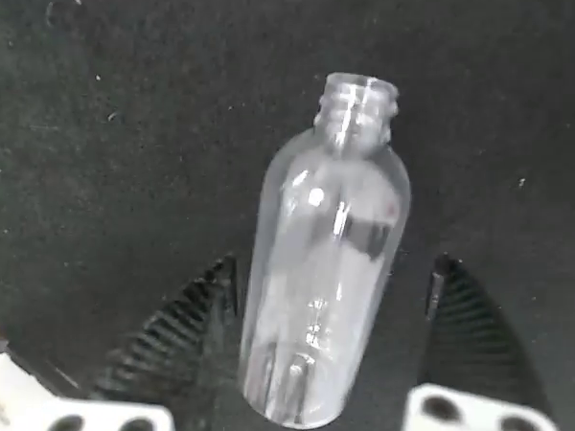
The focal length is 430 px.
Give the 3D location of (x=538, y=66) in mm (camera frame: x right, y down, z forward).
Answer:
(72, -43, 127)

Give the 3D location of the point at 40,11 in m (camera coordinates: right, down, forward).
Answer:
(-0.071, -0.059, 0.125)

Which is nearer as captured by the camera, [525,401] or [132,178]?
[525,401]

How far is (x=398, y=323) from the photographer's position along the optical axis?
0.560ft

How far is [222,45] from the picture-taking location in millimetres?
128

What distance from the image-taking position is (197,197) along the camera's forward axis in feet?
0.49

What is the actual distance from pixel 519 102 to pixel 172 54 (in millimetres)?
105

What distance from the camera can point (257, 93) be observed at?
134 mm

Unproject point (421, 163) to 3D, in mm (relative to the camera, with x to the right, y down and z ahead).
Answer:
(43, -17, 141)

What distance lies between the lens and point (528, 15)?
12.1 cm

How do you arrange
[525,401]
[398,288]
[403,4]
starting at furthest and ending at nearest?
[398,288] > [403,4] > [525,401]

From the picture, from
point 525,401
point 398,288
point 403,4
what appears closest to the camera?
point 525,401

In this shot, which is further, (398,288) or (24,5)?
(398,288)

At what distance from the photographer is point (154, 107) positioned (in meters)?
0.14

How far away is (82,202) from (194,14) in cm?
7.6

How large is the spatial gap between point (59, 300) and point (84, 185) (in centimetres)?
5.5

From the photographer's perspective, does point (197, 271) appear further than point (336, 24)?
Yes

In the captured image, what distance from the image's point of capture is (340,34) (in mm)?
125

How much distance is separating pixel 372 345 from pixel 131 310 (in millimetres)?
98

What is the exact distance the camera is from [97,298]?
174 mm

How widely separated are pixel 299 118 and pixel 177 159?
4.3 centimetres

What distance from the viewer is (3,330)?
0.18 meters

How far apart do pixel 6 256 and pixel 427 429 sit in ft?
0.53
